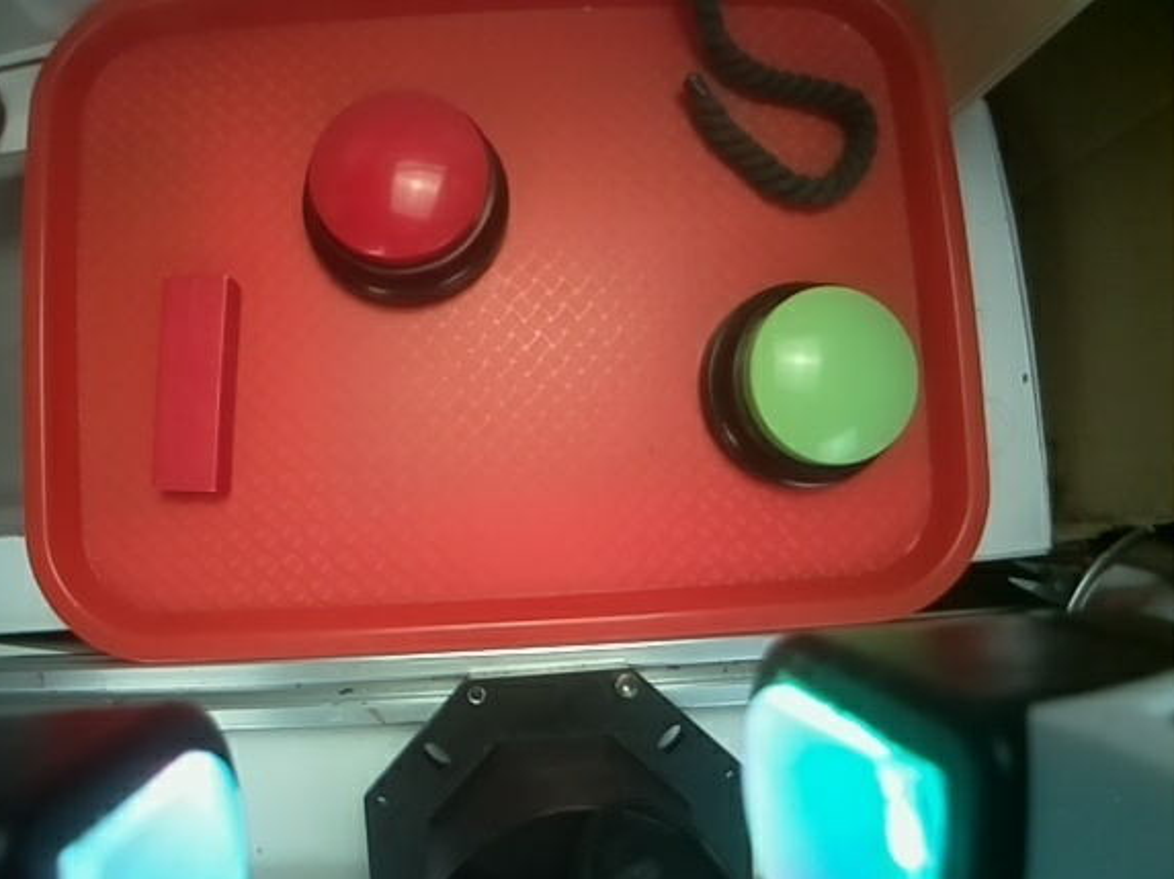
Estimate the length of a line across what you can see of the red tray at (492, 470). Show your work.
Actual size ≈ 40.8 cm
Edge pixels: (25, 330), (974, 330)
Size in pixels = 974 - 25 = 949 px
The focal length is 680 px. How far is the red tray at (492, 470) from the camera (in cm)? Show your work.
Depth = focal length * actual size / size in pixels = 680 * 40.8 / 949 = 29.2 cm
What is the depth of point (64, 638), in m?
0.287
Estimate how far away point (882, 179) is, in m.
0.292
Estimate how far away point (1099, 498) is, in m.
0.283
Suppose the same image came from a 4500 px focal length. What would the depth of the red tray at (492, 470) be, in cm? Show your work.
Depth = focal length * actual size / size in pixels = 4500 * 40.8 / 949 = 193.5 cm
